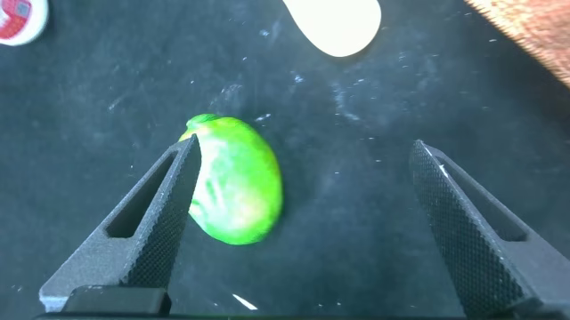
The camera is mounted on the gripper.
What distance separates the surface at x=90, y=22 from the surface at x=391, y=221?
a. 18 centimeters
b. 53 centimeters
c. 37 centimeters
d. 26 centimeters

d

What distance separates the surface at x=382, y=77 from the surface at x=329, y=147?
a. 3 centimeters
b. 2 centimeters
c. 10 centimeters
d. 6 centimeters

d

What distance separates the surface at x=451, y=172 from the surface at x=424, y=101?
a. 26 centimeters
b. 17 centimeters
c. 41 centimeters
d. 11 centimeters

d

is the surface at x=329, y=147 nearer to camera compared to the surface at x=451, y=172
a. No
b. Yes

a

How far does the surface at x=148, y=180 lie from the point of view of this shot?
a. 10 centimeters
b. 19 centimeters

a

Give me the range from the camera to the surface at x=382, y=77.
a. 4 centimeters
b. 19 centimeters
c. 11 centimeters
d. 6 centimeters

b

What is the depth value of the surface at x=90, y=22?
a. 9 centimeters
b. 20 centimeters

b

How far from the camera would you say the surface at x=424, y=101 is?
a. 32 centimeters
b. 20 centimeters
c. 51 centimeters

b

